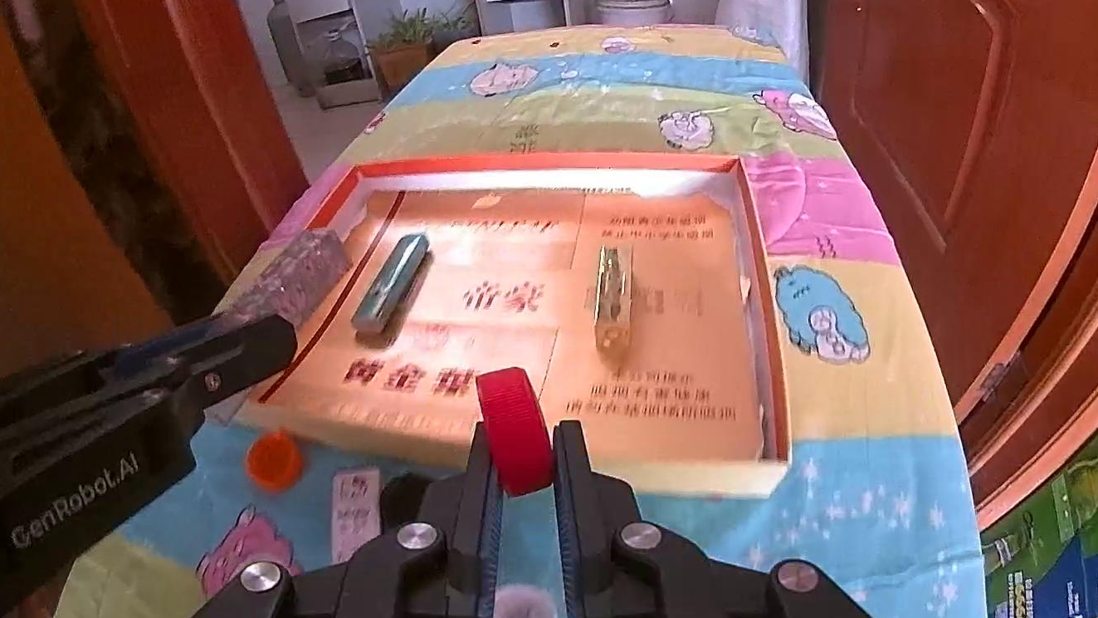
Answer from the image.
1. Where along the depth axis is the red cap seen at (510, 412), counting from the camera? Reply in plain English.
The red cap seen at (510, 412) appears at a camera distance of 10.0cm.
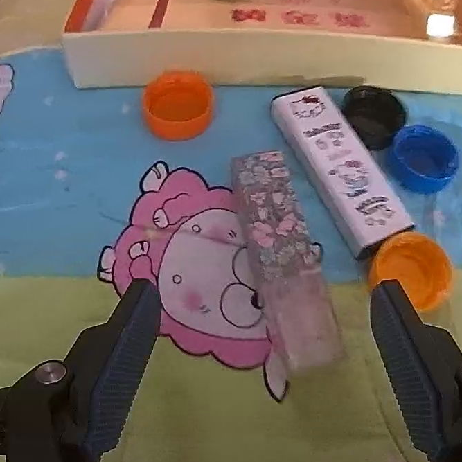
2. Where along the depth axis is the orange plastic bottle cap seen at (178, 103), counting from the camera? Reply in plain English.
The orange plastic bottle cap seen at (178, 103) appears at a camera distance of 18.2cm.
